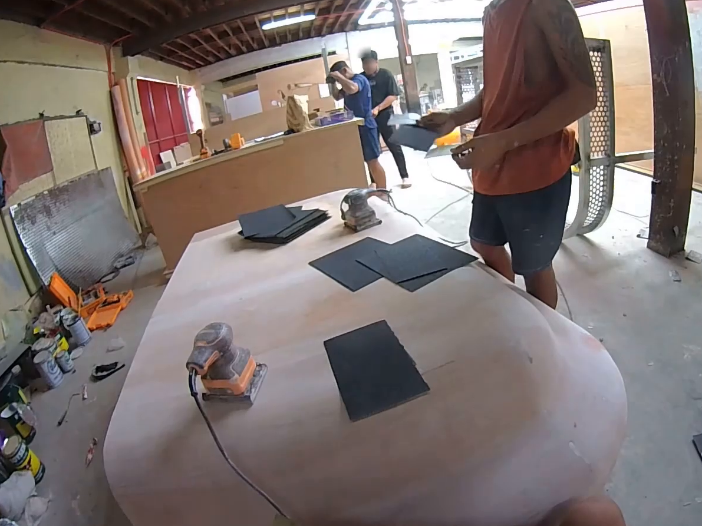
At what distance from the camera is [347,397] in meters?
0.570

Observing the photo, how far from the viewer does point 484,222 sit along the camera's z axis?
111.2 centimetres

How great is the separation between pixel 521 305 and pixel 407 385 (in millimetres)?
330

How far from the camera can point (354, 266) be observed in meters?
1.008

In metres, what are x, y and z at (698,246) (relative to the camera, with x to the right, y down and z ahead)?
(2.054, -0.063, 1.417)

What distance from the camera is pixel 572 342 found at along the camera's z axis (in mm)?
714

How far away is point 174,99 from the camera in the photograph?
710.8 cm

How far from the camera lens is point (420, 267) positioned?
3.011ft

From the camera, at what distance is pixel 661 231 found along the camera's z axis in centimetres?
145.5

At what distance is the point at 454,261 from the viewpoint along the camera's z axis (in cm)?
90.2

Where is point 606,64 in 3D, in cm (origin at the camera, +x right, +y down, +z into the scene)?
(128.9, -104.7, 132.4)

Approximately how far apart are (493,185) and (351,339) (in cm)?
58.8

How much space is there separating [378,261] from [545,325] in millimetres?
483

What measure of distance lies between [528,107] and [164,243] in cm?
267.1

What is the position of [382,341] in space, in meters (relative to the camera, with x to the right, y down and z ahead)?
(0.058, 0.149, 0.676)

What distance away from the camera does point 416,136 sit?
3.274 feet

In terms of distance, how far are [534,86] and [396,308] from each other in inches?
24.80
